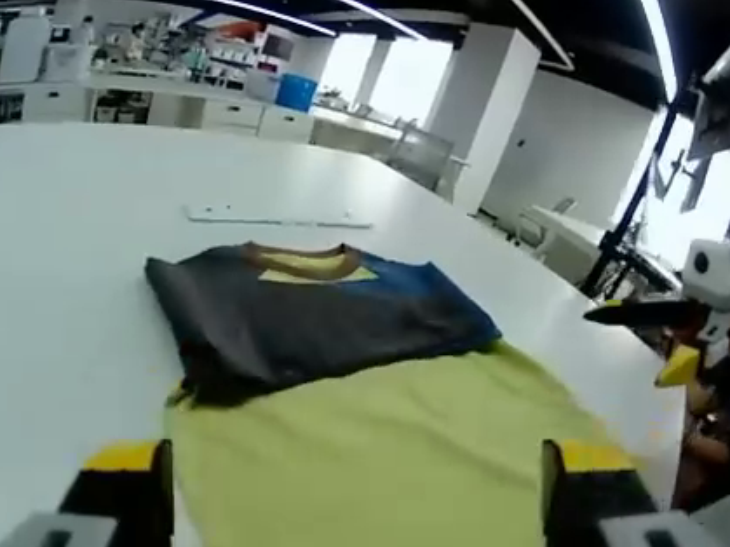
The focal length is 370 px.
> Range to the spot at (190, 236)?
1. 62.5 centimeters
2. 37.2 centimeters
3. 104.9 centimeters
2.
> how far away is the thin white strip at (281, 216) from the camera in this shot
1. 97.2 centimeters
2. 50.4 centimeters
2.
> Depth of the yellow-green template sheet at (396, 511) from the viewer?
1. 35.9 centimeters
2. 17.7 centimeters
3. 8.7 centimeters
2.
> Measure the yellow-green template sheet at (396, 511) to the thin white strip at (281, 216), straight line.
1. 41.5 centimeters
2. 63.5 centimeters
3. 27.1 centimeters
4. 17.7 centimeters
1.
